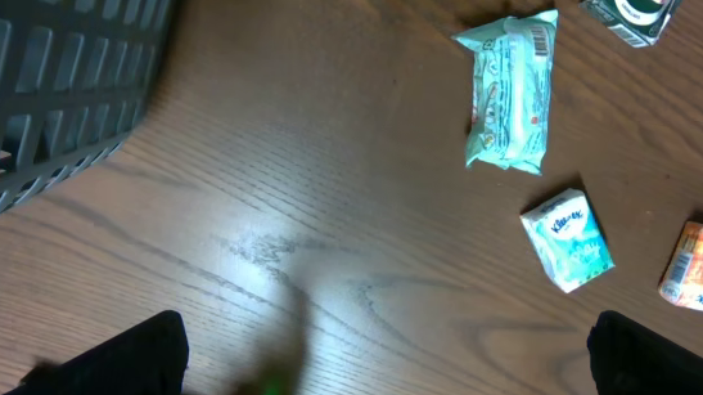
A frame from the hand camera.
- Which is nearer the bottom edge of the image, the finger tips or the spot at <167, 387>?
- The spot at <167, 387> is closer to the bottom edge than the finger tips.
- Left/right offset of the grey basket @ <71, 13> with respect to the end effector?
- Maybe 12.8cm to the left.
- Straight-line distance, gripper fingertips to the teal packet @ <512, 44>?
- Around 26.3cm to the teal packet @ <512, 44>.
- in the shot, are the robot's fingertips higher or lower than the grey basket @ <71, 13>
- The robot's fingertips are lower in the shot.
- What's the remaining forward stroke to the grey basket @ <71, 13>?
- About 11.2cm along the axis.
